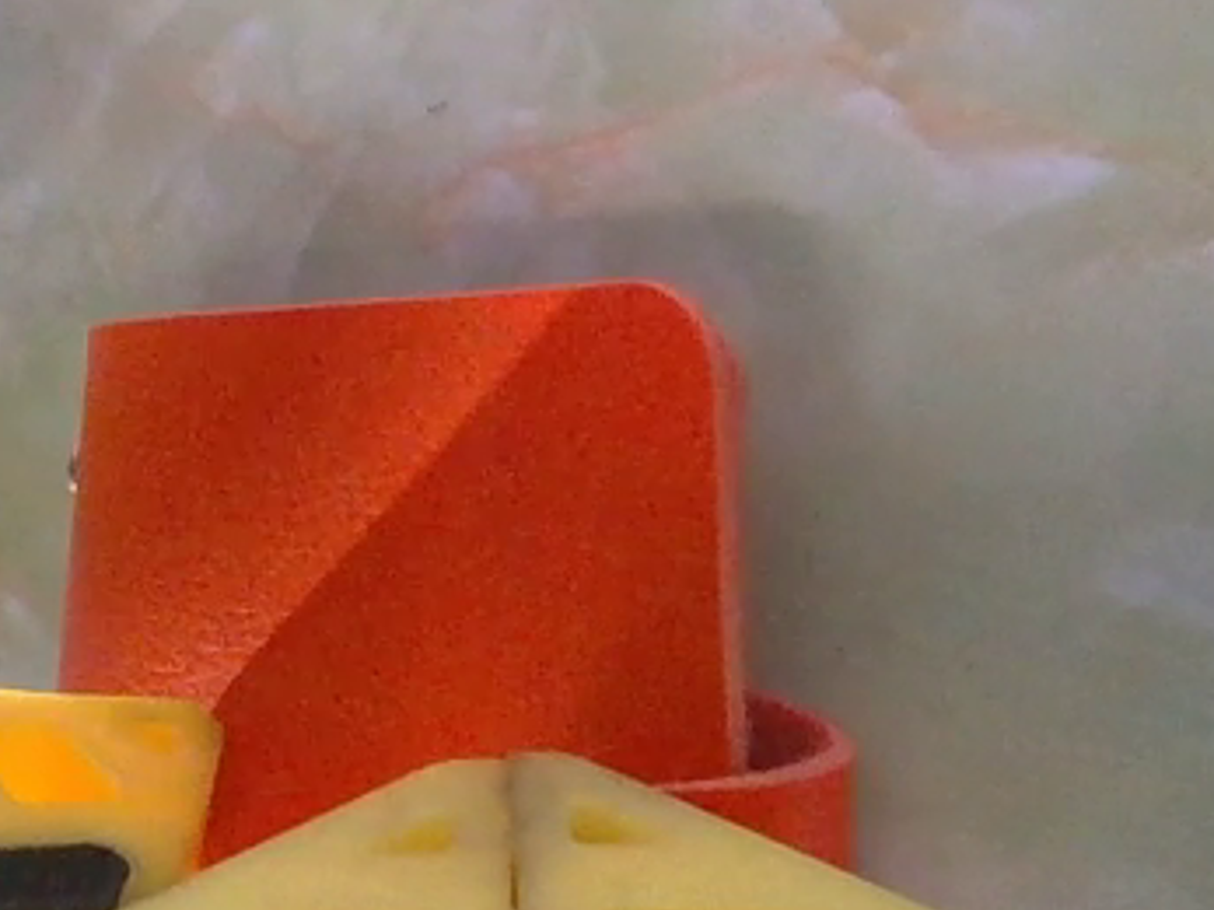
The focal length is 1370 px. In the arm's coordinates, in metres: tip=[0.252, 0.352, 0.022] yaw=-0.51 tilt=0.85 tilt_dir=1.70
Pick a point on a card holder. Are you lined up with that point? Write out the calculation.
Card holder: pixel (411, 526)
Spot straight below the gripper: (651, 797)
Error right in the picture ≈ -0.013 m
Error up in the picture ≈ 0.021 m
Picture right, in the arm's axes = (cos(yaw), sin(yaw)) = (cos(-0.51), sin(-0.51)) = (0.873, -0.488)
Picture up, in the arm's axes = (-sin(yaw), cos(yaw)) = (0.488, 0.873)
Move = error right × picture right + error up × picture up = -0.013 × (0.873, -0.488) + 0.021 × (0.488, 0.873) = (-0.001, 0.025) m
Target = tip + move = (0.252, 0.352) + (-0.001, 0.025) = (0.251, 0.377) m
Length of the move = √((-0.001)² + 0.025²) = 0.025 m
Lined up (within 0.02 m)? 0.025 ≥ 0.02, so no
